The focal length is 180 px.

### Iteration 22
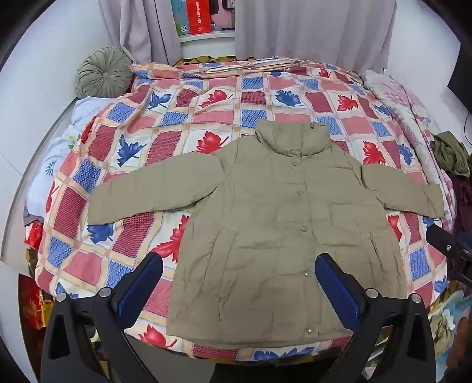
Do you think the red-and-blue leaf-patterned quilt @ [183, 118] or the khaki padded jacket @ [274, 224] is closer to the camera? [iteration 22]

the khaki padded jacket


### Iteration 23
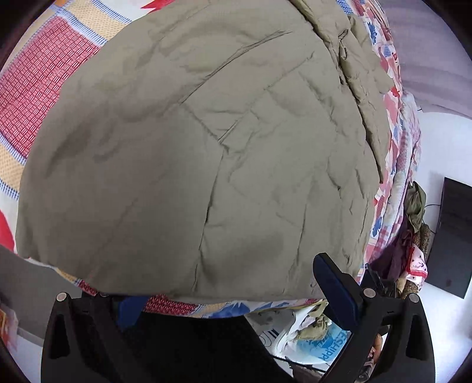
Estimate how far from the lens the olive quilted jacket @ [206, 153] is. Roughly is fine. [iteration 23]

approx. 103 millimetres

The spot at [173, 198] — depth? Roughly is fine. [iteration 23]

approx. 91 millimetres

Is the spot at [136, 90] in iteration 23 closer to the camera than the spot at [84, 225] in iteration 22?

yep

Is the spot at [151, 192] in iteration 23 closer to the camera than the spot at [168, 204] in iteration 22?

yep

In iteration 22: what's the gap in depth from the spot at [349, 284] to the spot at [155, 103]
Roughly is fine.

approx. 577 millimetres

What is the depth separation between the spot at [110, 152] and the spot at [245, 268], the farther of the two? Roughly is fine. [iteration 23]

approx. 54 millimetres

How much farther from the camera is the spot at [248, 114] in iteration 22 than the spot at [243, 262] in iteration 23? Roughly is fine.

492 millimetres

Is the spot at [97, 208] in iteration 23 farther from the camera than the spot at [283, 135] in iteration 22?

nope

